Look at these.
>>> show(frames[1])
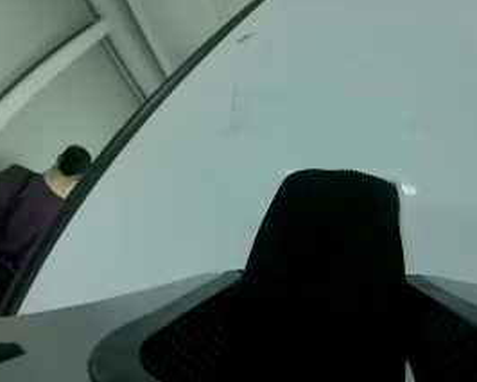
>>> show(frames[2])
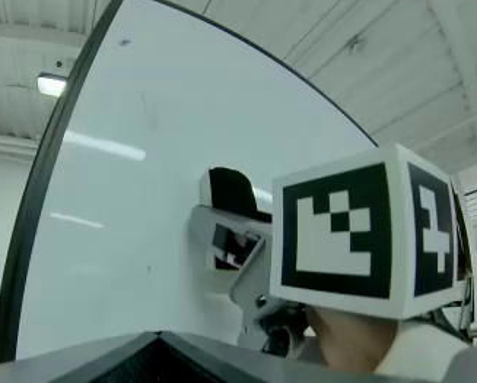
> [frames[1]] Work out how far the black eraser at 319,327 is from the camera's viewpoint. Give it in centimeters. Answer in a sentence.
Measured from the camera, the black eraser at 319,327 is 8.6 cm away.
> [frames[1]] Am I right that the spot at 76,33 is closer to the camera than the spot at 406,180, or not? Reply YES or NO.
NO
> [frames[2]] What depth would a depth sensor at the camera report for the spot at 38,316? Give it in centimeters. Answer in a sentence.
Relative to the camera, the spot at 38,316 sits at a depth of 10.8 cm.
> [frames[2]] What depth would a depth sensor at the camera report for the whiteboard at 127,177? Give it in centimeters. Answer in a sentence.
In camera coordinates, the whiteboard at 127,177 has a depth of 21.0 cm.
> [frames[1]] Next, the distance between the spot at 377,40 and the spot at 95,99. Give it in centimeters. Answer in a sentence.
distance from the spot at 377,40 to the spot at 95,99 is roughly 222.5 cm
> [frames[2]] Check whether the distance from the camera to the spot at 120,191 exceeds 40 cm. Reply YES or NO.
NO
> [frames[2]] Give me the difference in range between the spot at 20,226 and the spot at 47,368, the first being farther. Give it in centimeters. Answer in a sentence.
Along the optical axis, the spot at 20,226 lies beyond the spot at 47,368 by 8.0 cm.
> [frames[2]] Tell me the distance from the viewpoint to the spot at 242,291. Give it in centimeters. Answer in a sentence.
Looking through the camera, the spot at 242,291 is about 14.5 cm away.
